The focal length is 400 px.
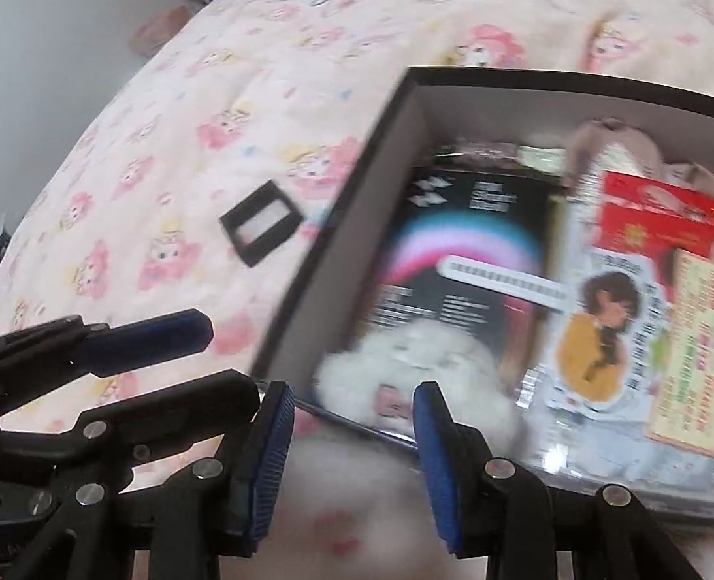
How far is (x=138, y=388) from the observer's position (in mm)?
331

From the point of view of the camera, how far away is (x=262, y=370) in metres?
0.173

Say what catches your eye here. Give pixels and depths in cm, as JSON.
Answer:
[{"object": "cartoon-girl card", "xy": [606, 336], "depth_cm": 17.5}, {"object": "yellow leaflet", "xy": [696, 351], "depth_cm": 14.9}, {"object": "red packet", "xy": [684, 219], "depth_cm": 17.8}, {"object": "white strip", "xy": [500, 278], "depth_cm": 21.8}, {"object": "white fluffy toy", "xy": [422, 370], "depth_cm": 17.0}]

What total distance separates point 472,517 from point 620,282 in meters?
0.174

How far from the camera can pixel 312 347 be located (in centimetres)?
20.3

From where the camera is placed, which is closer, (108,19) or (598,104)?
(598,104)

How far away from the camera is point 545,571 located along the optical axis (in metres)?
0.044

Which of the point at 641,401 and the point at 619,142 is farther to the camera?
the point at 619,142

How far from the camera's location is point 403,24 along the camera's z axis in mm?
474

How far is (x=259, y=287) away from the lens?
331 mm

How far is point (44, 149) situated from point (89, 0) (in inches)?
33.10

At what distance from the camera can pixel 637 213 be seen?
19.4 cm

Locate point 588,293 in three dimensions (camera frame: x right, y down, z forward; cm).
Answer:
(12.4, 0.2, 18.9)

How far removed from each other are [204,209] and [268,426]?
1.241 feet

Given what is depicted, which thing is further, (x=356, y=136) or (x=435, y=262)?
(x=356, y=136)

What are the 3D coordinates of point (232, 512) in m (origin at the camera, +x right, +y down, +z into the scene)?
(-0.022, 0.040, 0.062)

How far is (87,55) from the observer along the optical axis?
145.9 cm

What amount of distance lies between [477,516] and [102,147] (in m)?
0.867
